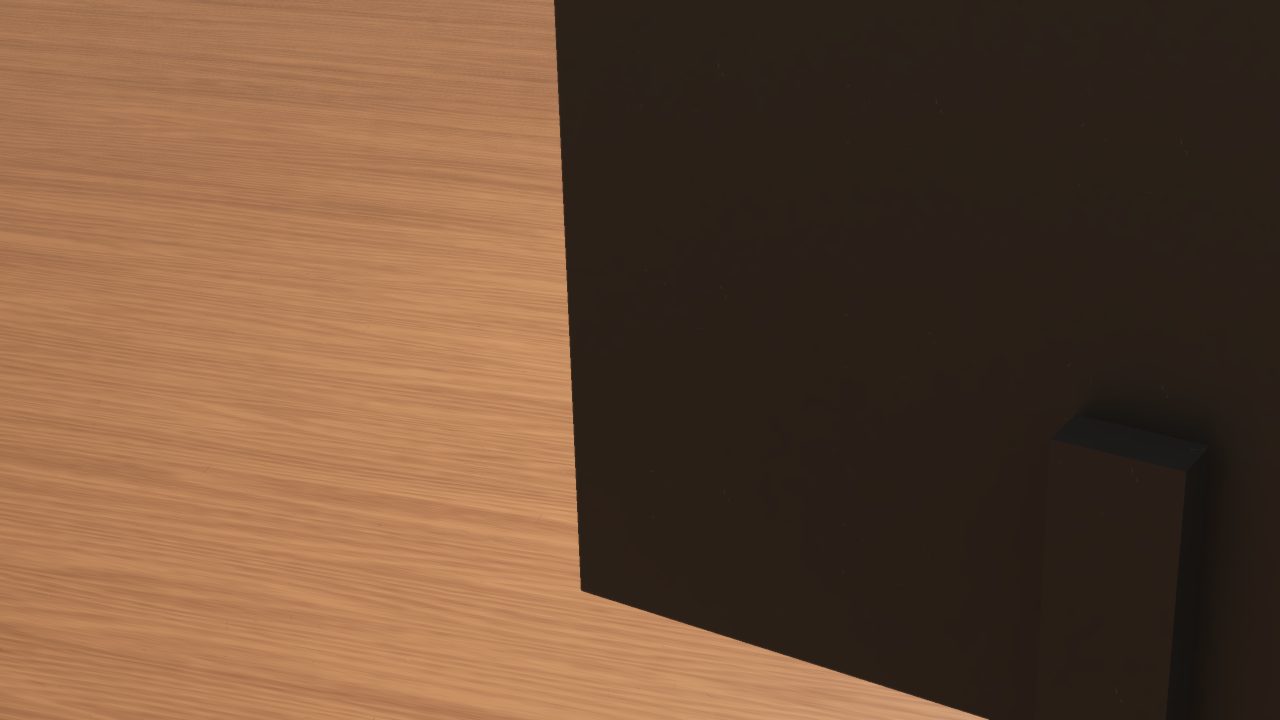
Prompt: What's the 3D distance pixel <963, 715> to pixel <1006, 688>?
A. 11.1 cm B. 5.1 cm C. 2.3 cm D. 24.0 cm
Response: D. 24.0 cm

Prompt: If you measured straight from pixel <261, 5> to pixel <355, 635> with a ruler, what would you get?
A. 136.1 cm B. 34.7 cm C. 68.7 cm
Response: A. 136.1 cm

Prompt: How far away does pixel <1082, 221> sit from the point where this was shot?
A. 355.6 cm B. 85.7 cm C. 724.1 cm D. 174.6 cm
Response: B. 85.7 cm

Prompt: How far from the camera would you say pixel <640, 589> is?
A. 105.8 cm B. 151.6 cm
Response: A. 105.8 cm

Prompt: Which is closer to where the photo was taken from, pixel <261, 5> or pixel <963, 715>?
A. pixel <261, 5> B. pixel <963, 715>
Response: B. pixel <963, 715>

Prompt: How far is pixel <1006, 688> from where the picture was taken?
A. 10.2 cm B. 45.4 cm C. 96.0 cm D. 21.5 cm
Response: C. 96.0 cm

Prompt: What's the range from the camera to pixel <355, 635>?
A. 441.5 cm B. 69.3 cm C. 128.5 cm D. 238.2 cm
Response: C. 128.5 cm

